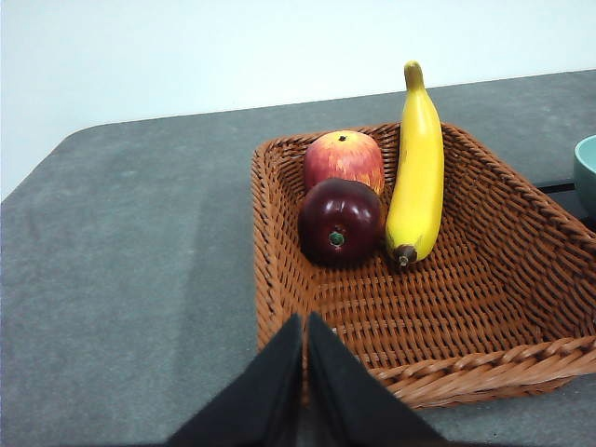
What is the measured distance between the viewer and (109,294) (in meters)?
0.323

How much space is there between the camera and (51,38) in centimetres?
60.2

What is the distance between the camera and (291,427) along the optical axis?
100mm

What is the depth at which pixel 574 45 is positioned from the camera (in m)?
0.702

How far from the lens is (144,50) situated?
24.60 inches

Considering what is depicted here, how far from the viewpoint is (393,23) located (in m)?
0.647

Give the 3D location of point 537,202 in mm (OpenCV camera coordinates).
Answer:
(153, -14, 279)

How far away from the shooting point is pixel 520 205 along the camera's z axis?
11.51 inches

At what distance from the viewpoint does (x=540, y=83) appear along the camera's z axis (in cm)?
68.5

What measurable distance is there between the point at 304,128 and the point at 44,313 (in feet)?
1.315

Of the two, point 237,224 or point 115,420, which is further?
point 237,224

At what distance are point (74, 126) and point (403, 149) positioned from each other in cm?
54.6

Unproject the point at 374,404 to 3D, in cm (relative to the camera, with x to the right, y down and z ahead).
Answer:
(1.3, 3.2, 7.6)

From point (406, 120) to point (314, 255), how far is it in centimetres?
16.4

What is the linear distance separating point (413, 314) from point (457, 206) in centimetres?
12.8

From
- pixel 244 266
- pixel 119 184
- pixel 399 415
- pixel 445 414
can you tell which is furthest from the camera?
pixel 119 184

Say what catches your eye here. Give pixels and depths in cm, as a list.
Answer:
- wicker basket [521,234]: 28.5 cm
- dark maroon fruit [338,222]: 28.8 cm
- red apple [344,158]: 33.5 cm
- banana [417,162]: 34.8 cm

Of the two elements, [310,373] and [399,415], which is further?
[310,373]
